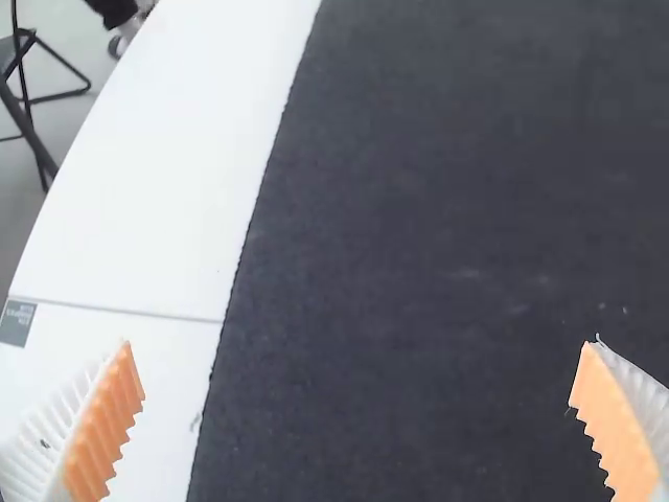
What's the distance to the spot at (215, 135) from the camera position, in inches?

22.4 in

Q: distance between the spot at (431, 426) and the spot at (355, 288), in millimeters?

123 mm

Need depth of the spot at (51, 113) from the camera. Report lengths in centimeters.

196.2 cm

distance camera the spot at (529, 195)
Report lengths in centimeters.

47.3 cm

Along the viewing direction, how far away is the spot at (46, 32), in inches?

92.2 in

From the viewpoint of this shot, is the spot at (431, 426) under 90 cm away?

yes

